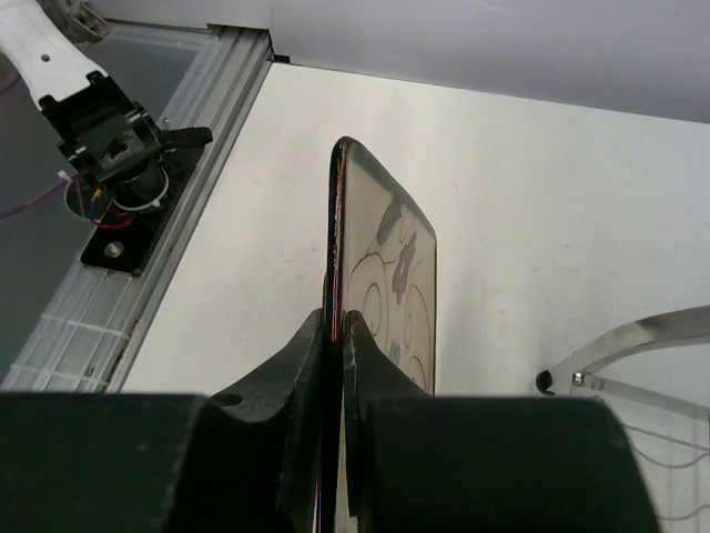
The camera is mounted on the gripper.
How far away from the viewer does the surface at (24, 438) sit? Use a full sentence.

From where the picture was taken, the surface at (24, 438) is about 3.2 centimeters away.

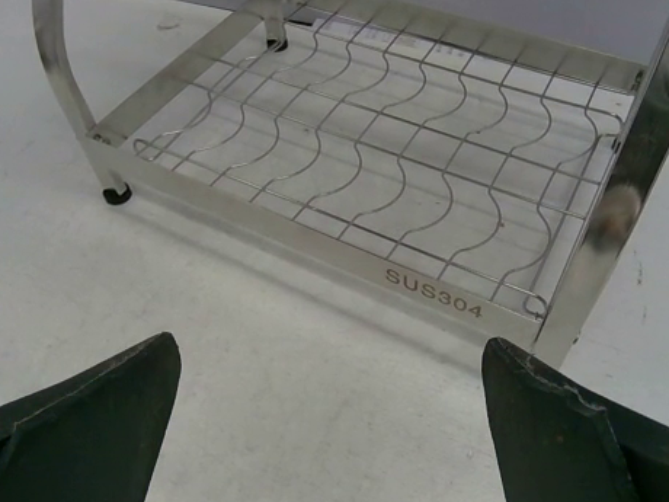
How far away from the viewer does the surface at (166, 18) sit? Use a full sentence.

From where the picture was taken, the surface at (166, 18) is about 70.4 centimeters away.

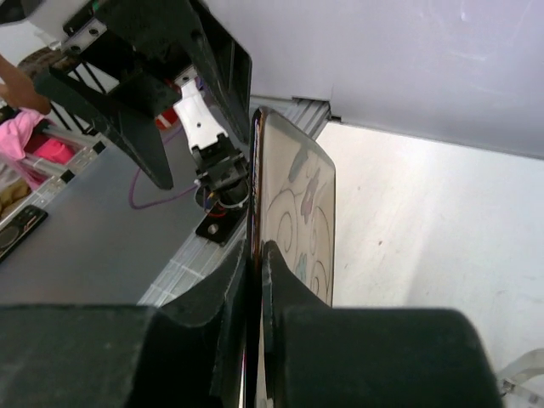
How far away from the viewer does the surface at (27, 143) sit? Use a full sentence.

From where the picture was taken, the surface at (27, 143) is about 93.1 centimeters away.

